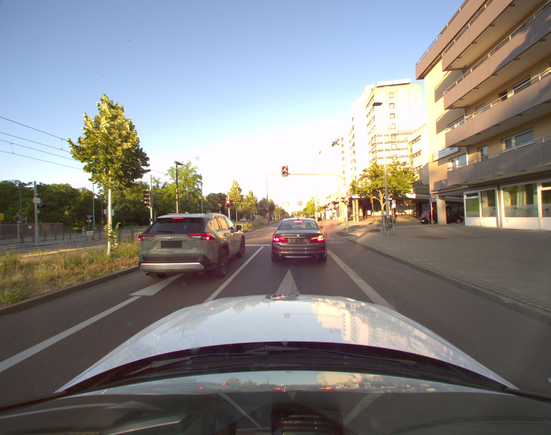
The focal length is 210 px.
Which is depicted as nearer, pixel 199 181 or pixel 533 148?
pixel 533 148

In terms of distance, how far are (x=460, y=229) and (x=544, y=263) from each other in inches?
385

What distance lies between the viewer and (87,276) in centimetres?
530

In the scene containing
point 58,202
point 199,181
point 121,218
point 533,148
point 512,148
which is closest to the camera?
point 533,148

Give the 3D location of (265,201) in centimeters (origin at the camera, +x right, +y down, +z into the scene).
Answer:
(-363, -391, 5356)

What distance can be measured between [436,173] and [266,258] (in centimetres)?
1887

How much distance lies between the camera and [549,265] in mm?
4757

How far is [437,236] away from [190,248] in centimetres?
1214

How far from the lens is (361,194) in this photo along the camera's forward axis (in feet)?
122

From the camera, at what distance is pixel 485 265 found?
5148 mm

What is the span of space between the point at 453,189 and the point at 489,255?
13.6 m

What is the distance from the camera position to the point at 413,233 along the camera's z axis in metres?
13.0

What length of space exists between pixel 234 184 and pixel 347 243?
20.8 meters

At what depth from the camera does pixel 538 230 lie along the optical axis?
416 inches

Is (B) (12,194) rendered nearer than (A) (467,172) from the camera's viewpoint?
No

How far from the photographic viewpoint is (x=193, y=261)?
443 cm

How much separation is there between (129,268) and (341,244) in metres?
9.14

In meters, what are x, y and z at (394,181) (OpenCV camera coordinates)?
(17.30, -5.14, 31.10)

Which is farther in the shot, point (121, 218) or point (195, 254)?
point (121, 218)

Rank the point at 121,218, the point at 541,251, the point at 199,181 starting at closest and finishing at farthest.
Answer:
1. the point at 541,251
2. the point at 121,218
3. the point at 199,181

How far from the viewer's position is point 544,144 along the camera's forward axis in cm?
906

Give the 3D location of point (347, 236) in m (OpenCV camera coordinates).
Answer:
(4.91, 1.41, 14.81)

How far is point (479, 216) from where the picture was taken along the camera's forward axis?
1455 cm
